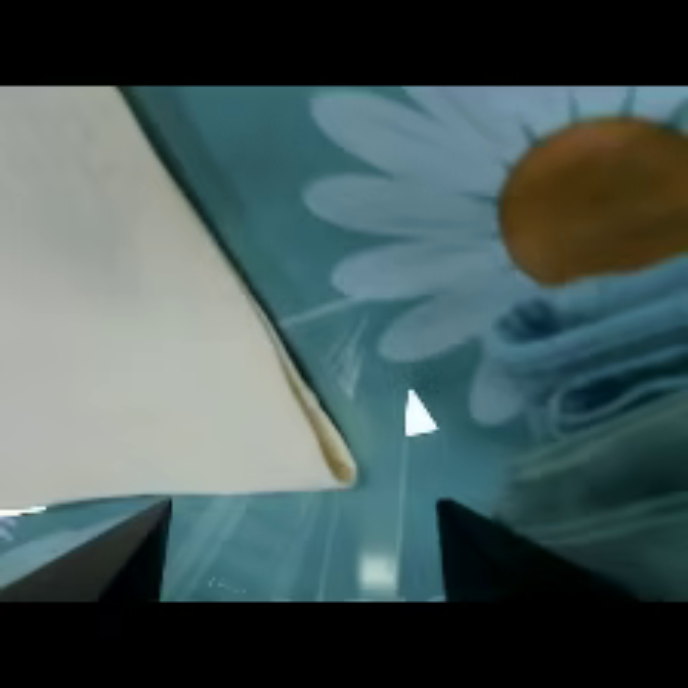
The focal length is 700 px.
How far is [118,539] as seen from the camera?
0.537 ft

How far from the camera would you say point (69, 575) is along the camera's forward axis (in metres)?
0.14

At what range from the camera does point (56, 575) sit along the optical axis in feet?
0.47

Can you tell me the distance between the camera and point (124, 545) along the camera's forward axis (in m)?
0.16

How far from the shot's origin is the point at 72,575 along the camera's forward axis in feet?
0.46

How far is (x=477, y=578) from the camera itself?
0.545 ft
